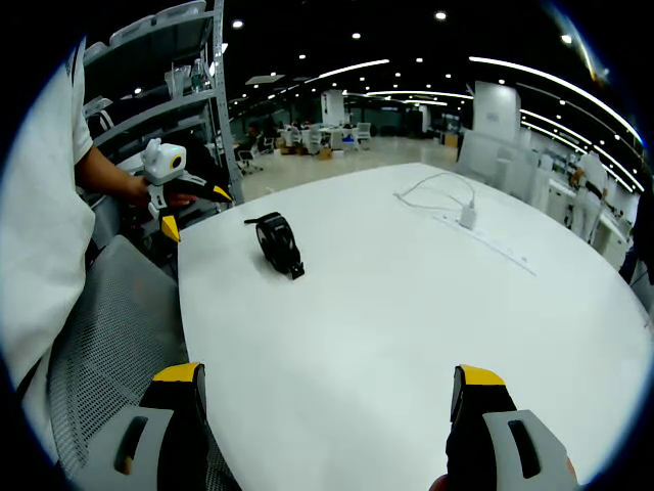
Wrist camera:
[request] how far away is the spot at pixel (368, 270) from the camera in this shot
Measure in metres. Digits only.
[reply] 0.337
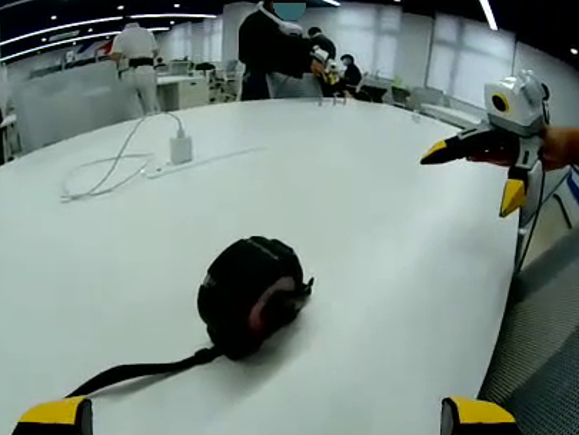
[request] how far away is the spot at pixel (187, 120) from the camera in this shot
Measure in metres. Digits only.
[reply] 0.961
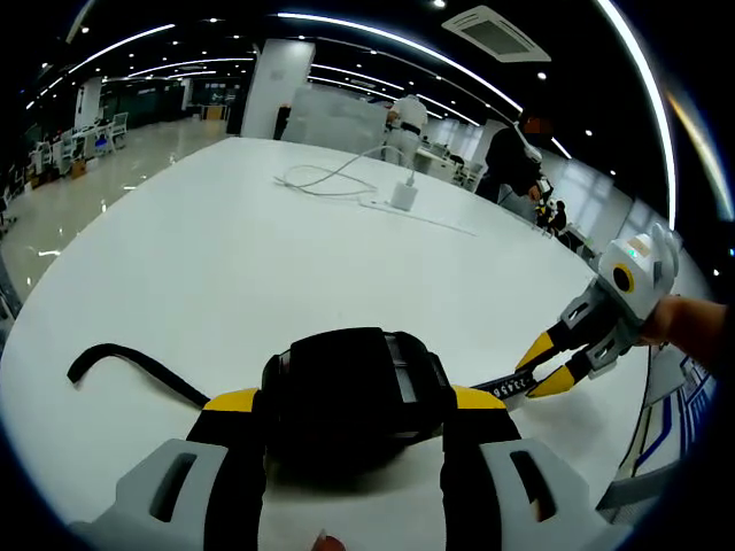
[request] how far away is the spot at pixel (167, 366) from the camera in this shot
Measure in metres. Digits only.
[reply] 0.121
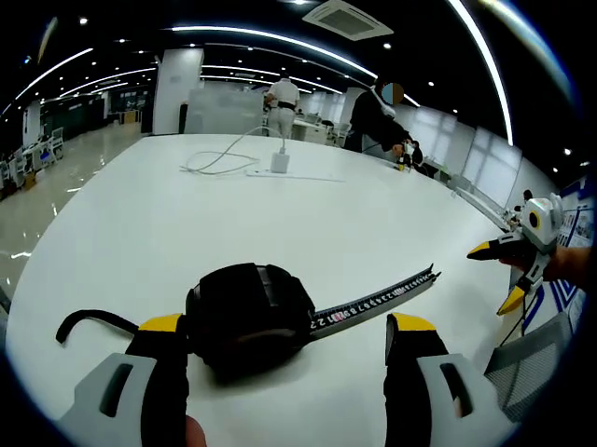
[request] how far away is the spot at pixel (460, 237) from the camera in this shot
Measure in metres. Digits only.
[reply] 0.464
